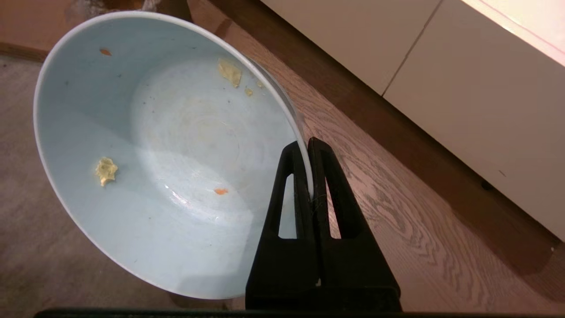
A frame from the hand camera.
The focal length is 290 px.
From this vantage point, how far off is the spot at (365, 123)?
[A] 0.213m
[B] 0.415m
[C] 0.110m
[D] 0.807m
D
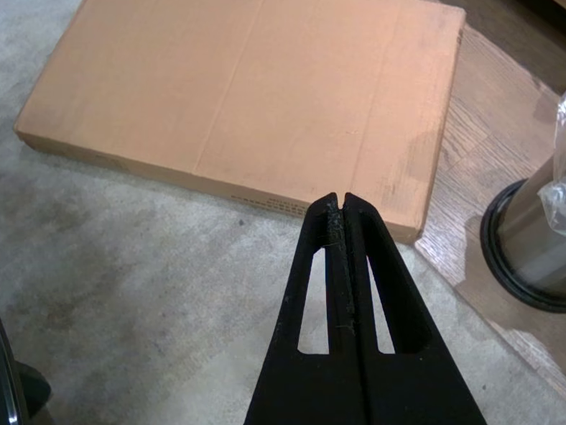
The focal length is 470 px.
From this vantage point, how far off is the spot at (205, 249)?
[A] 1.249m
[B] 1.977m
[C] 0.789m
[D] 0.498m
C
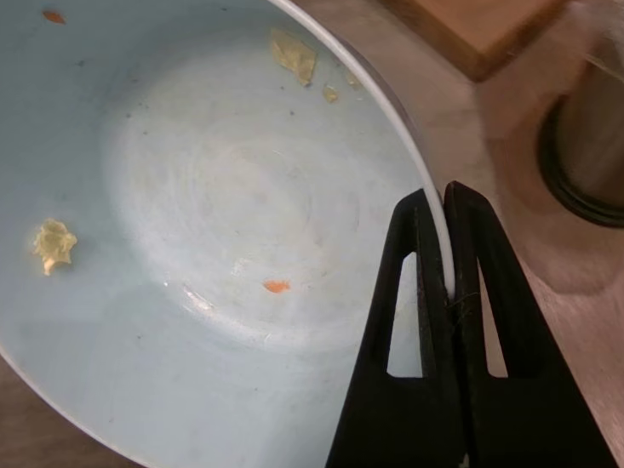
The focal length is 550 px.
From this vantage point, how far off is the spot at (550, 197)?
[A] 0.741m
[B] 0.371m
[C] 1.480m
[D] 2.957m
A
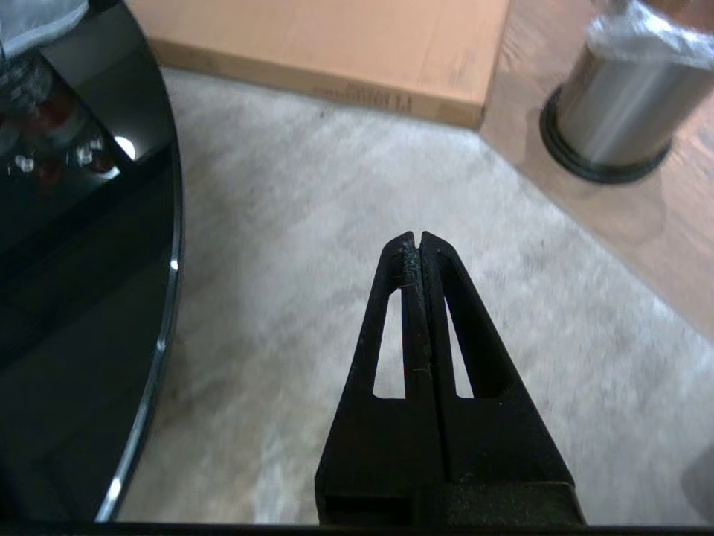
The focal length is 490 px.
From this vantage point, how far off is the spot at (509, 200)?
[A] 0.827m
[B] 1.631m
A
